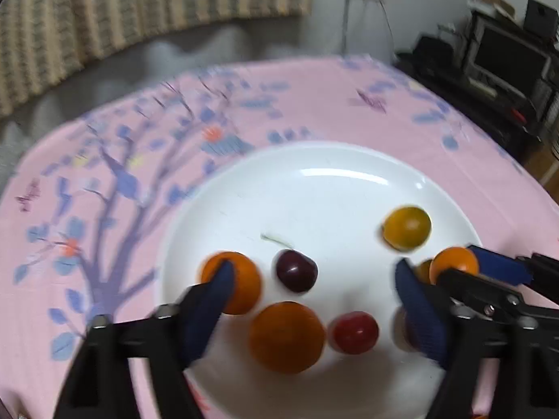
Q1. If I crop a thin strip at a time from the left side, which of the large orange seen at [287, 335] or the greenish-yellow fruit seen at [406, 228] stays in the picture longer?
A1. the greenish-yellow fruit

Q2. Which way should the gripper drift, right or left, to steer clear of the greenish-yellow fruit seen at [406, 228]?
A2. left

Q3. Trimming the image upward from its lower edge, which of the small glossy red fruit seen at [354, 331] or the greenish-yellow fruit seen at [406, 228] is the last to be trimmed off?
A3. the greenish-yellow fruit

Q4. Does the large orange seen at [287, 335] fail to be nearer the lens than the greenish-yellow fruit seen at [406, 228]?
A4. no

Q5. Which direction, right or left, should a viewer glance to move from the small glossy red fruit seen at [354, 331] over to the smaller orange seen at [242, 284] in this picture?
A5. left

